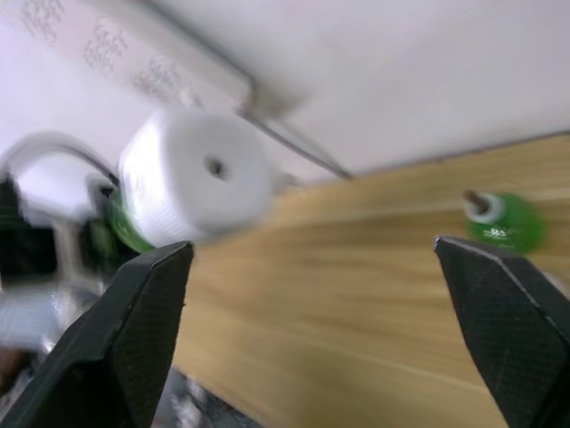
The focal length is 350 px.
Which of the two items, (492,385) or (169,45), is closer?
(492,385)

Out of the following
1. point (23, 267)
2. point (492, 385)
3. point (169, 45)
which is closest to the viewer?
point (492, 385)

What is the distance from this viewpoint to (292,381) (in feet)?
1.13

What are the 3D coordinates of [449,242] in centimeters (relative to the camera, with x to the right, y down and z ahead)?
(4.5, 0.7, 9.5)

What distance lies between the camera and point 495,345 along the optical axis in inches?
2.89

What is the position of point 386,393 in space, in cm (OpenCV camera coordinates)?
(7.9, 13.9, 27.3)

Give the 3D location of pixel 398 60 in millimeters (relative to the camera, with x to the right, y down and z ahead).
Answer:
(78, -108, 237)

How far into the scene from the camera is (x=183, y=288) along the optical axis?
9.4 cm

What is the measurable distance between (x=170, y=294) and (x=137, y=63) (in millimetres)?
240

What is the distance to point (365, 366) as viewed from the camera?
0.966 feet

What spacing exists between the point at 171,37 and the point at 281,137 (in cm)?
16.3

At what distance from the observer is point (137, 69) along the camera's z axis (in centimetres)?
26.9

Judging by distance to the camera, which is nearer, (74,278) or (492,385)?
(492,385)

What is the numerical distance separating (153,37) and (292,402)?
13.02 inches

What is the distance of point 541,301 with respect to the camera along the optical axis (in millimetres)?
64

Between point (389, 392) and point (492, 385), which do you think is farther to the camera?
point (389, 392)

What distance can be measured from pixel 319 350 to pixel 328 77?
0.25 meters

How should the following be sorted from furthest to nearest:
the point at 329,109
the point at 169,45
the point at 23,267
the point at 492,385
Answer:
the point at 329,109 > the point at 169,45 > the point at 23,267 > the point at 492,385

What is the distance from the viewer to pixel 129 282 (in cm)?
7.1

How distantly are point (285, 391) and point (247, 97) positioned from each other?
0.923 ft

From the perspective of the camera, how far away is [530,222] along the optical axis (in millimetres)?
232

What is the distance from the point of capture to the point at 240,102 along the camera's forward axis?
0.30m
